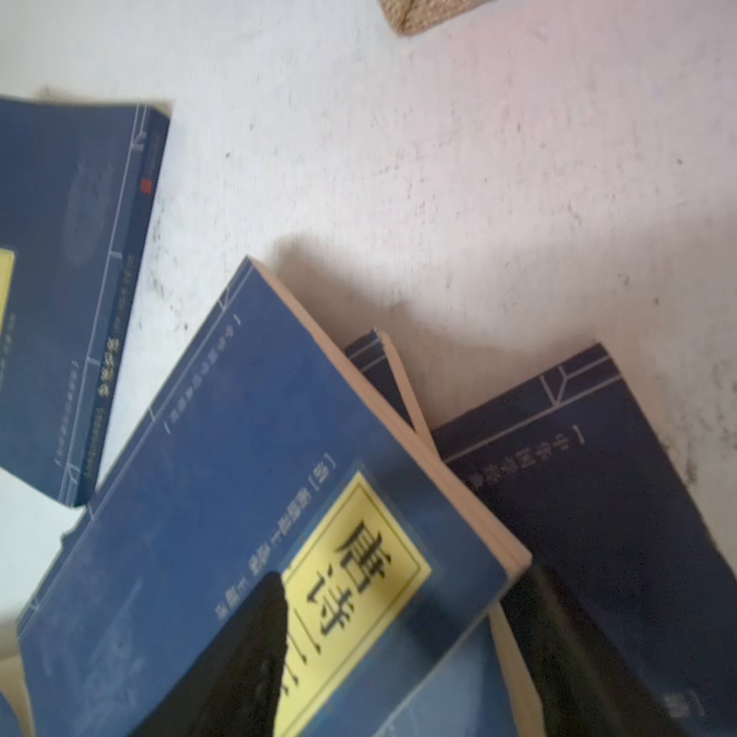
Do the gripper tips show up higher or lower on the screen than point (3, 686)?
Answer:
higher
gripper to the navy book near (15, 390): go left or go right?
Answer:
left
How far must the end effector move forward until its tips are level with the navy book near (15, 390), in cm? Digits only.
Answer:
13.3
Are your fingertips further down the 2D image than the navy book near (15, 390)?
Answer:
yes
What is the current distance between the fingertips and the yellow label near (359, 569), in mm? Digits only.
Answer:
12
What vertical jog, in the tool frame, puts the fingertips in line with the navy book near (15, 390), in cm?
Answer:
down 2.7
